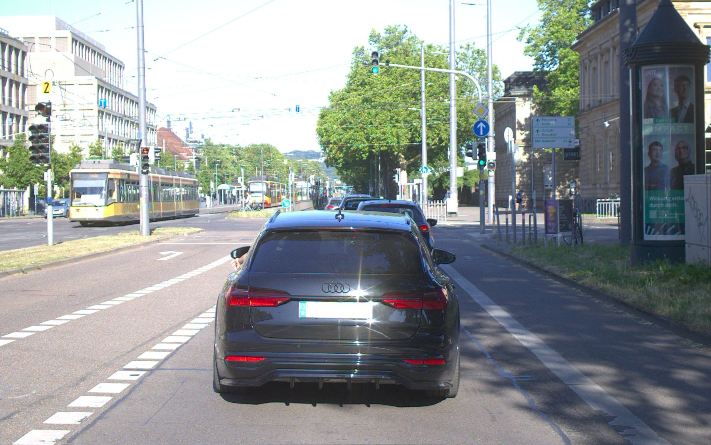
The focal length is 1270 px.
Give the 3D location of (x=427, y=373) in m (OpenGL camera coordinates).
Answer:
(0.51, -1.06, -8.72)

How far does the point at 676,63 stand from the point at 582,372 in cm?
1444

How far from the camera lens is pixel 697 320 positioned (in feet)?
48.9

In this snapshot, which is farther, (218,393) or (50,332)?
(50,332)

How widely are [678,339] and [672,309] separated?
1663 mm

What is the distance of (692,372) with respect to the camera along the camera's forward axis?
11.5 m

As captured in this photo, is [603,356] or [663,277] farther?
[663,277]

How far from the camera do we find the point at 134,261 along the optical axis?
28.1 metres

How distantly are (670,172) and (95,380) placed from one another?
16.5 m

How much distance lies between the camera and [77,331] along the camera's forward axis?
1419 centimetres

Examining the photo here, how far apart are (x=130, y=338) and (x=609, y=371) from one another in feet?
16.9

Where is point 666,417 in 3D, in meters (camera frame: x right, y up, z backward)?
(2.26, -1.42, -9.14)

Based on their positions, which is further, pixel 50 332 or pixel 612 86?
pixel 612 86

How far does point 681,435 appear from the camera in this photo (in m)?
8.48

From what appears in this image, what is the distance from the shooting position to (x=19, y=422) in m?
8.58

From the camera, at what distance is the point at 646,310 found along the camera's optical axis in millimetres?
16778

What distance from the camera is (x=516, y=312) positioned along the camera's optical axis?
17.3 meters

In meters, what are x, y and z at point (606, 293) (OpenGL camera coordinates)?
(3.92, -1.16, -19.66)

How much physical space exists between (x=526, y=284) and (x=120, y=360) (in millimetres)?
11770

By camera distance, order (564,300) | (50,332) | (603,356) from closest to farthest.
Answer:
(603,356)
(50,332)
(564,300)

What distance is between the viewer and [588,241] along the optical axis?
106ft

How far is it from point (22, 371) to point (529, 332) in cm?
621

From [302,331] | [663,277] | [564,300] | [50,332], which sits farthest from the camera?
[663,277]
